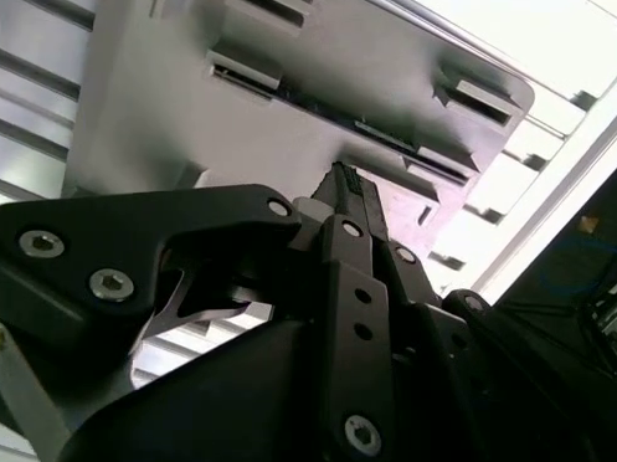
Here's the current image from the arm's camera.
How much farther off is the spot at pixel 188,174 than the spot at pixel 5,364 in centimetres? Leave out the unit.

20.0

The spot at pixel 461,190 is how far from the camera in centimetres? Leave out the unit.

25.1

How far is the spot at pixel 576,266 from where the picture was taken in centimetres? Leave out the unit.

124.5

